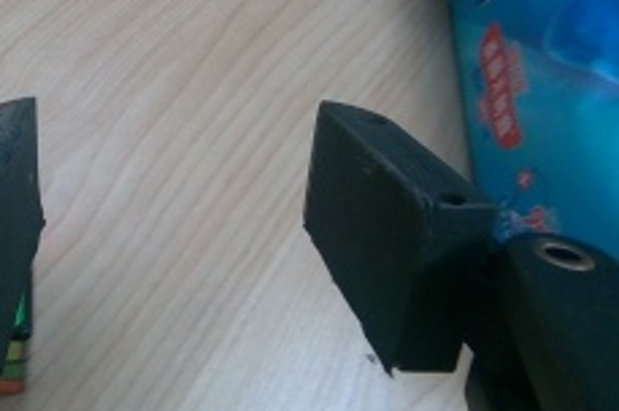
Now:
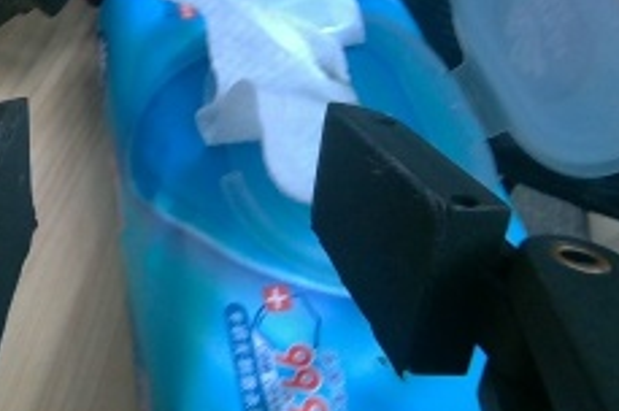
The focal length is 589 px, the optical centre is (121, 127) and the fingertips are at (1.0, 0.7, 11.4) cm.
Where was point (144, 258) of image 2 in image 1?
[566, 104]
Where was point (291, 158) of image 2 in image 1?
out of view
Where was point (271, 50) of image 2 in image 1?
out of view
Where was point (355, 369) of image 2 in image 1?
out of view
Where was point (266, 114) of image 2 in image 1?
out of view
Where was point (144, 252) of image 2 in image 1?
[566, 101]
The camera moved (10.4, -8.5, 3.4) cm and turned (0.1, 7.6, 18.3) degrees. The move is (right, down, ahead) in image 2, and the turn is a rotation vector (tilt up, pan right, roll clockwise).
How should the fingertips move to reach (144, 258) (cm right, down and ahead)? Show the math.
Same point in image 1: (566, 104)
Lens distortion: small
Without the rotation = (566, 104) rotated by (-0.1, -7.6, -18.3) degrees = (429, -9)
Shift in x = 429 - 144 = 285 px
Pixels from centre = 429 - 121 = 308 px
Depth = (focal length × move right - pixels from centre × move ahead) / shift = (589 × 10.4 - 308 × 3.4) / 285 = (6125.6 - 1047.2) / 285 = 5078.4 / 285 = 17.8 cm
Right of the camera = (x - centre x) × depth / focal length = (144 - 121) × 17.8 / 589 = 0.7 cm
Down from the camera = (y - centre y) × depth / focal length = (258 - 127) × 17.8 / 589 = 4.0 cm
From the fingertips = (right, down, depth) - fingertips = (0.7, 4.0, 17.8) - (1.0, 0.7, 11.4) = (-0.3, 3.3, 6.4) cm
Between the fingers? no
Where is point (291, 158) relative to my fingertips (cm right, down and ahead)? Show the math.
Same point in image 1: out of view, so can't triangulate
Depth by eye ≈ 15.7 cm
Right of the camera = (x - centre x) × depth / focal length = (291 - 121) × 15.7 / 589 = 4.5 cm
Down from the camera = (y - centre y) × depth / focal length = (158 - 127) × 15.7 / 589 = 0.8 cm
From the fingertips = (right, down, depth) - fingertips = (4.5, 0.8, 15.7) - (1.0, 0.7, 11.4) = (3.5, 0.1, 4.3) cm
Between the fingers? no
